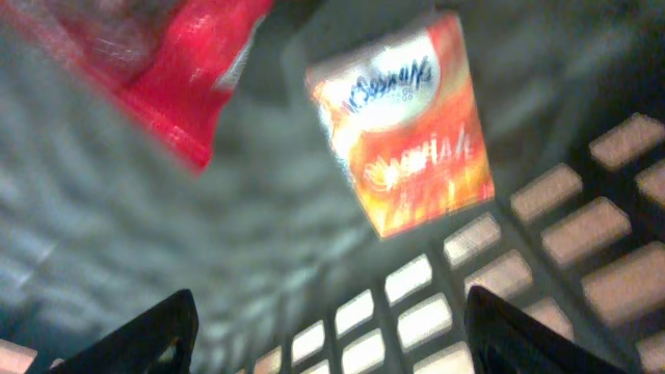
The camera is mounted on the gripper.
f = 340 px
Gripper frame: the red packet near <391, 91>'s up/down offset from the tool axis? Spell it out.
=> five centimetres up
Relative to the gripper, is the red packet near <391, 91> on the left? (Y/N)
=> N
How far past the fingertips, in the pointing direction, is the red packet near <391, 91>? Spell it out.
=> four centimetres
